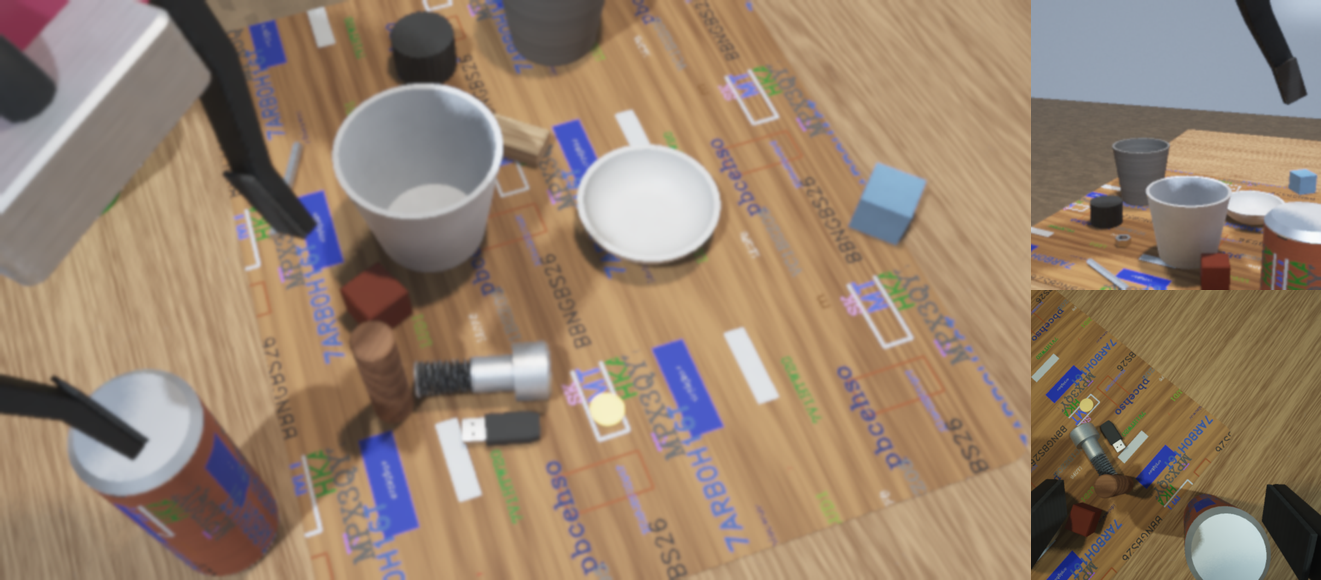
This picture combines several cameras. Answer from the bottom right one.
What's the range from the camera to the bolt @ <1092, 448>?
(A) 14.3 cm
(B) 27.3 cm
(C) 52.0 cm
B
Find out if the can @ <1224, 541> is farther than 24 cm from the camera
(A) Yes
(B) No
B
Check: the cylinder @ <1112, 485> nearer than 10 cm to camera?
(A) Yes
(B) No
B
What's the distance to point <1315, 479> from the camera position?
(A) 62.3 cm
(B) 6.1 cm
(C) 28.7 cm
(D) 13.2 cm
C
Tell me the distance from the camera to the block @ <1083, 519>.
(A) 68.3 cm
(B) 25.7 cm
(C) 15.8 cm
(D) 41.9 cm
B
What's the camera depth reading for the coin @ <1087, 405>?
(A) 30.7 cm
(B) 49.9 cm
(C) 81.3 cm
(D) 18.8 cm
A
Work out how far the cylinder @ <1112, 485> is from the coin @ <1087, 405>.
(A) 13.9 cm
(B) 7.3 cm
A
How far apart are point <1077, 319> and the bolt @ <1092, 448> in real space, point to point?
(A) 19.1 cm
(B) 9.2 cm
A
